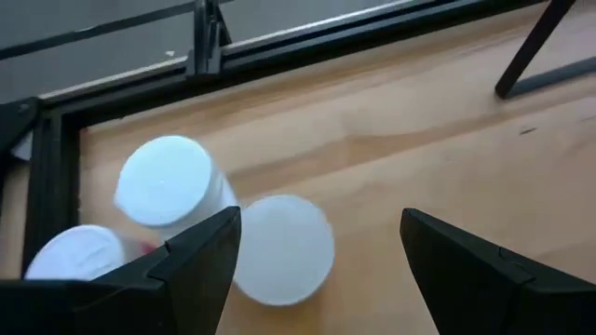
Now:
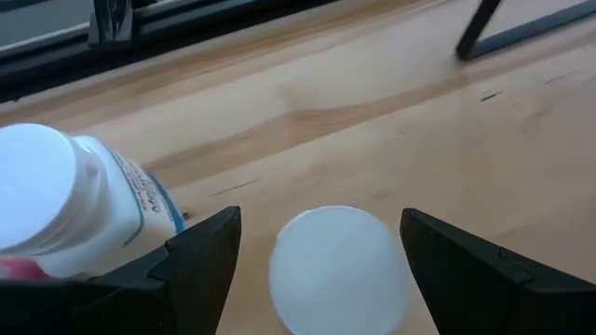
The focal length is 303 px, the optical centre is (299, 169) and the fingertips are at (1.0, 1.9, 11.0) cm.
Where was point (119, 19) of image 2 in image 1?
[209, 55]
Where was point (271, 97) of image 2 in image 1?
[331, 123]
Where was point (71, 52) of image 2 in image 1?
[171, 82]
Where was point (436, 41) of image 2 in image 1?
[478, 80]
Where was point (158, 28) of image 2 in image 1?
[240, 63]
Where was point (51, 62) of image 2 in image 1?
[154, 89]
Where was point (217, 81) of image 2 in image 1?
[286, 108]
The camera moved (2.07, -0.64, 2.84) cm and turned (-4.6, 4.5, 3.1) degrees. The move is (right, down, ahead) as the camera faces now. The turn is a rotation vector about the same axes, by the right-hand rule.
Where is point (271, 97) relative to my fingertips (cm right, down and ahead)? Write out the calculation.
Same point in image 1: (331, 123)
Lens distortion: small
Corrected for the turn = (331, 123) rotated by (4.6, -4.5, -3.1) degrees = (304, 97)
Shift in x = 304 − 271 = 33 px
Pixels from centre = 304 − 299 = 5 px
Depth = (focal length × move right − pixels from centre × move ahead) / shift = (303 × 2.07 − 5 × 2.84) / 33 = (627.21 − 14.2) / 33 = 613.01 / 33 = 18.6 cm
Right of the camera = (x − centre x) × depth / focal length = (271 − 299) × 18.6 / 303 = -1.7 cm
Down from the camera = (y − centre y) × depth / focal length = (97 − 169) × 18.6 / 303 = -4.4 cm
Offset = (right, down, depth) − fingertips = (-1.7, -4.4, 18.6) − (1.0, 1.9, 11.0) = (-2.7, -6.3, 7.6) cm
Would the fingertips close on that exact spot? no
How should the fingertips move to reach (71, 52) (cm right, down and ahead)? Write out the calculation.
Same point in image 1: (171, 82)
Lens distortion: small
Corrected for the turn = (171, 82) rotated by (4.6, -4.5, -3.1) degrees = (132, 59)
Shift in x = 132 − 71 = 61 px
Pixels from centre = 132 − 299 = -167 px
Depth = (focal length × move right − pixels from centre × move ahead) / shift = (303 × 2.07 − (-167) × 2.84) / 61 = (627.21 − (-474.28)) / 61 = 1101.49 / 61 = 18.1 cm
Right of the camera ≈ -13.9 cm
Down from the camera ≈ -7.1 cm
Offset = (right, down, depth) − fingertips = (-13.9, -7.1, 18.1) − (1.0, 1.9, 11.0) = (-14.9, -9.0, 7.1) cm
Would the fingertips close on that exact spot? no
